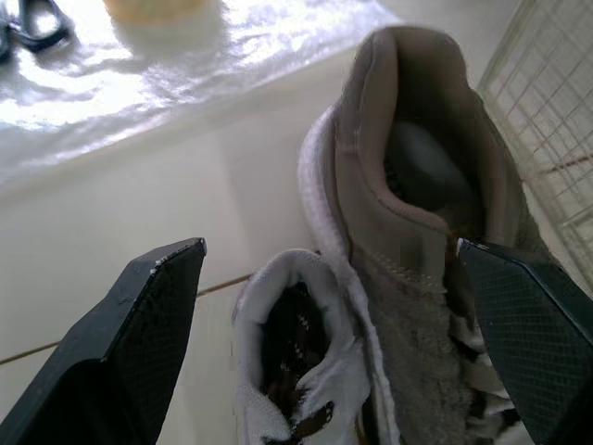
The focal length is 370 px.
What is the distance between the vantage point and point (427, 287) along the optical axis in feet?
0.386

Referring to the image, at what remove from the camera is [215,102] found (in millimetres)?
220

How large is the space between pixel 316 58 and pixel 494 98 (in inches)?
4.32

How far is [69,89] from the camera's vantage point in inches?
8.79

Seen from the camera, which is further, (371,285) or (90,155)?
(90,155)

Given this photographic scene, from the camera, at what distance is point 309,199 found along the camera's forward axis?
0.168 meters

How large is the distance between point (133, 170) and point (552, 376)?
0.205m

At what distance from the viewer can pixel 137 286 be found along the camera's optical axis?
0.222 feet

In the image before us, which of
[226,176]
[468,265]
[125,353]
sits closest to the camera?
[125,353]

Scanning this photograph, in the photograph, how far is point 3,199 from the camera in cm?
19.8

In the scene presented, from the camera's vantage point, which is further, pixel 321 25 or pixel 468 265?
pixel 321 25

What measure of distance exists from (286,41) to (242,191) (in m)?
0.108

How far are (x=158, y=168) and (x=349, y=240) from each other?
12.2 cm

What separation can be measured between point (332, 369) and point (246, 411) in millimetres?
34

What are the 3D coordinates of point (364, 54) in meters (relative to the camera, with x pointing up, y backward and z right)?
(0.058, -0.127, 0.023)

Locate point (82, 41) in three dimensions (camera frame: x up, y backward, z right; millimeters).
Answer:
(119, -239, -144)

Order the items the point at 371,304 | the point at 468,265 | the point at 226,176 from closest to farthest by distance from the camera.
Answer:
the point at 468,265, the point at 371,304, the point at 226,176

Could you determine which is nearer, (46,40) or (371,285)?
(371,285)

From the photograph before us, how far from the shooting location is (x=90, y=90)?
0.730 feet

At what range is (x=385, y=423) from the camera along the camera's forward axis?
127 mm

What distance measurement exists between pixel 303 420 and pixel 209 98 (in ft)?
0.595

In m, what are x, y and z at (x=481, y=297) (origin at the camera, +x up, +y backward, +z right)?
(-0.019, -0.090, 0.045)

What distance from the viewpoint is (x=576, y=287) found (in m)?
0.066
